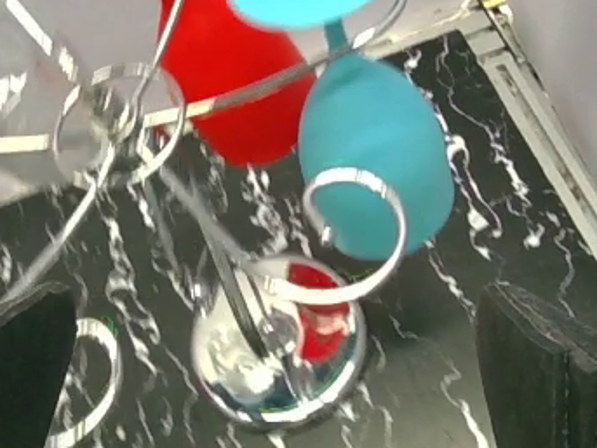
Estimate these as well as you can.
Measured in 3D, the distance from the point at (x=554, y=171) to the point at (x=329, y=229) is 29.6cm.
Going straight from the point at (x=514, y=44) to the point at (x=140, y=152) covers 50.7cm.
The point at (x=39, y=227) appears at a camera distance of 64.7cm.
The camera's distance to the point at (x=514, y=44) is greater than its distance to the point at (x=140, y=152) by 39.9cm.
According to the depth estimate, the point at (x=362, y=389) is 53.0cm from the camera.
